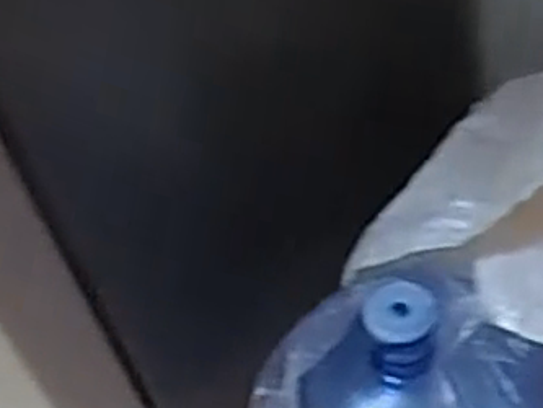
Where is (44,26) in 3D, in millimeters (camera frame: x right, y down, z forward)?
(-201, -160, 1044)

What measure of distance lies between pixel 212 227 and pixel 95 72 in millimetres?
233

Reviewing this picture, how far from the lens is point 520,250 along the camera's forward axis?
0.973 meters

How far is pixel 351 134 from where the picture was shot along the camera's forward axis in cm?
112.4

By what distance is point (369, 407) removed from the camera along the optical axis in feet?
3.130

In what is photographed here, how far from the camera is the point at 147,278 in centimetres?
126.4

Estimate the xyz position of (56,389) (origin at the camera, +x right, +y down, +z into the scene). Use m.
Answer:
(-0.185, 0.163, 1.001)

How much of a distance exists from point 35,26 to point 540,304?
522 mm

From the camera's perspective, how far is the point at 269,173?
3.863 feet

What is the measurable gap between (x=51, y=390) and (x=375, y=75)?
16.16 inches

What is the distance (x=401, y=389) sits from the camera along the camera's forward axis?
0.935 metres

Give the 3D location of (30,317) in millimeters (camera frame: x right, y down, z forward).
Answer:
(-194, 93, 938)

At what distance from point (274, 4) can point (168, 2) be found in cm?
9.5

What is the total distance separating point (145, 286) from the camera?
1.272m

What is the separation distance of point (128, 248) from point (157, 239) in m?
0.034

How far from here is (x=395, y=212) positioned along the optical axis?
1.042 metres

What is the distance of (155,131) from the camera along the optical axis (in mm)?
1134
